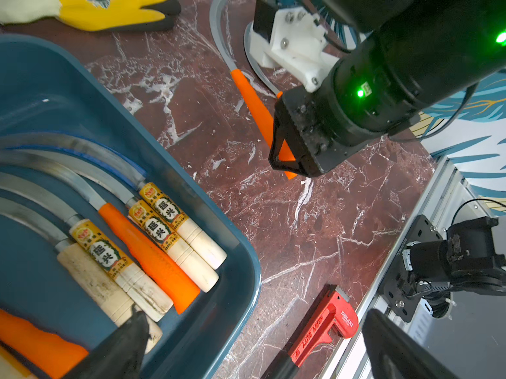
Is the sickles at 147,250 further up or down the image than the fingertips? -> Up
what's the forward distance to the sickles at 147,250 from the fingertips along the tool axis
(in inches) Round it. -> 5 in
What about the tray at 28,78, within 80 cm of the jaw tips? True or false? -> True
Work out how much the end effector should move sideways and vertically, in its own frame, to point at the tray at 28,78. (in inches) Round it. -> 10 in left, 3 in up
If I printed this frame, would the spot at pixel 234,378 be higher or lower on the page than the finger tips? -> Lower
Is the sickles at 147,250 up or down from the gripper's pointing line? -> Down
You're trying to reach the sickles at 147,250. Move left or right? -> Left
